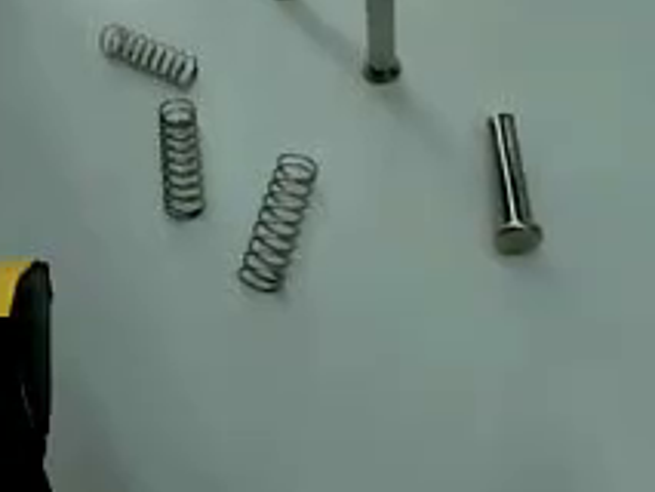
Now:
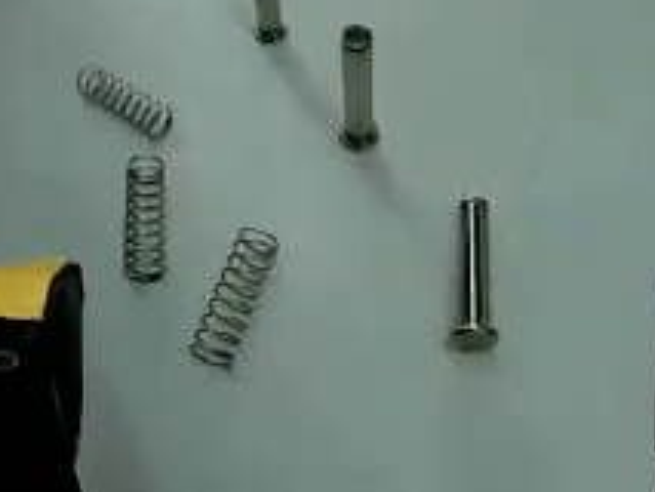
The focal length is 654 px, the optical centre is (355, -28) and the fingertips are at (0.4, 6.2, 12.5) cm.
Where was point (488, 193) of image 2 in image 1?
[513, 109]
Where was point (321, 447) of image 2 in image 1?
[376, 357]
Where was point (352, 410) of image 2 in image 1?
[403, 319]
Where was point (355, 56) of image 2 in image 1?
out of view
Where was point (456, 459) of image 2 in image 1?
[512, 358]
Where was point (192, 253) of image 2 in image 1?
[225, 191]
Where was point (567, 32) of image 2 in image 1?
out of view
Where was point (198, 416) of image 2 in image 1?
[246, 337]
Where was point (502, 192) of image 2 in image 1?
[525, 111]
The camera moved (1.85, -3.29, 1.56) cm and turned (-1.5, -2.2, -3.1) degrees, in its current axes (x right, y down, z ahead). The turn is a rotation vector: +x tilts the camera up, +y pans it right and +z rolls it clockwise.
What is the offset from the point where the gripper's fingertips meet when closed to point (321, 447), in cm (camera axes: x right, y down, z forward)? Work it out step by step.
Same point in image 1: (376, 357)
Lens distortion: too large to triangulate
Depth by eye ~ 16.8 cm
Right of the camera ~ -1.1 cm
Down from the camera ~ 15.1 cm
Offset = (right, down, depth) - fingertips = (-1.1, 15.1, 16.8) - (0.4, 6.2, 12.5) = (-1.5, 8.9, 4.3) cm
Would the fingertips close on that exact spot? no
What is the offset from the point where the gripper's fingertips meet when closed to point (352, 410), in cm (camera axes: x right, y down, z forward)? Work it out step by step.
Same point in image 1: (403, 319)
Lens distortion: too large to triangulate
Depth by eye ~ 17.8 cm
Right of the camera ~ -0.1 cm
Down from the camera ~ 14.2 cm
Offset = (right, down, depth) - fingertips = (-0.1, 14.2, 17.8) - (0.4, 6.2, 12.5) = (-0.5, 8.0, 5.3) cm
Would the fingertips close on that exact spot? no
